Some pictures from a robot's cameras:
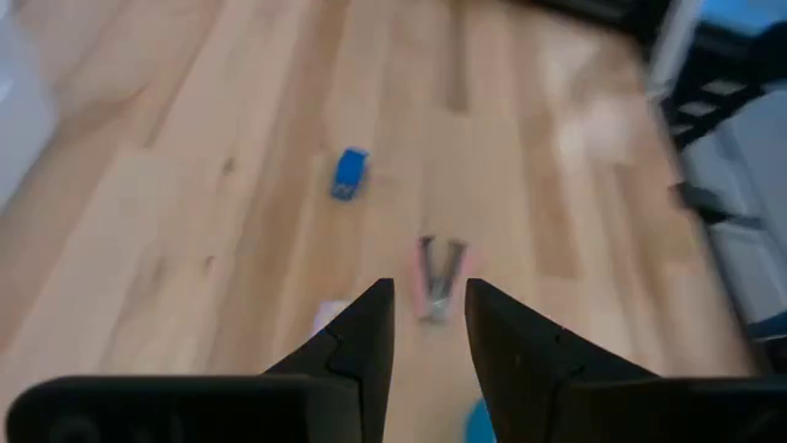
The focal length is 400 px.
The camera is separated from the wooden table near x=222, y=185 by 277 millimeters.
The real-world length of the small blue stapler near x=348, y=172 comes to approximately 40 millimeters.
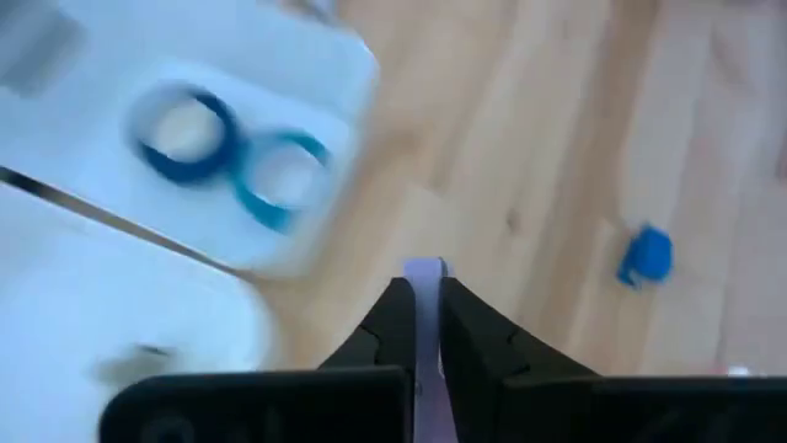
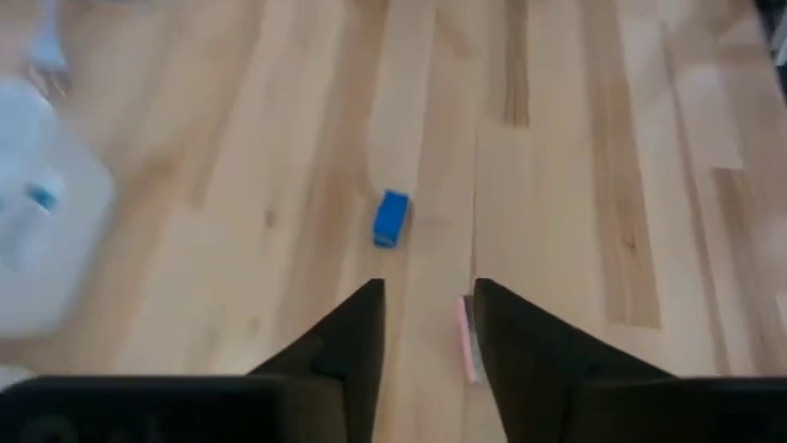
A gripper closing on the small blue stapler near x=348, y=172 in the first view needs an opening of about 22 millimeters.
